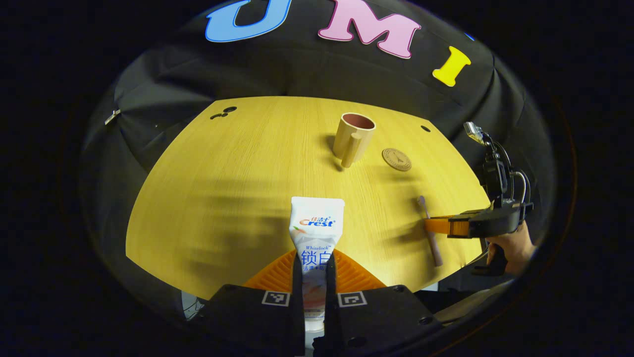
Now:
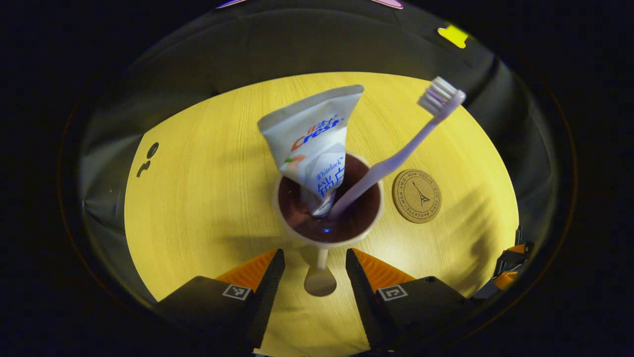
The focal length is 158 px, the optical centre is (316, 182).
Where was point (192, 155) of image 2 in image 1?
[270, 118]
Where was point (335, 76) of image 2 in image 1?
[359, 105]
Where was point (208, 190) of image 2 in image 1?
[281, 133]
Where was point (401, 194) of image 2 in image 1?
[387, 156]
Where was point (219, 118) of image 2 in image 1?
[290, 108]
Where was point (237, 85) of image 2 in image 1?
[303, 94]
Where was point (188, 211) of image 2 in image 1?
[262, 139]
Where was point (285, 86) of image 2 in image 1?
[330, 104]
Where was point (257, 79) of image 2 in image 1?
[316, 95]
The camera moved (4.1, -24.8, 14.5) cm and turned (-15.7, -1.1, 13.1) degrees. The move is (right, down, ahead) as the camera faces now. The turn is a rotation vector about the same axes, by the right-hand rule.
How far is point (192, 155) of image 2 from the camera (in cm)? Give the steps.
Same point in image 1: (270, 118)
Lens distortion: too large to triangulate
Depth ~ 23.6 cm
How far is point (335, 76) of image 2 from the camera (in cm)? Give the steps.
Same point in image 1: (359, 105)
Lens distortion: too large to triangulate
Depth ~ 32.0 cm
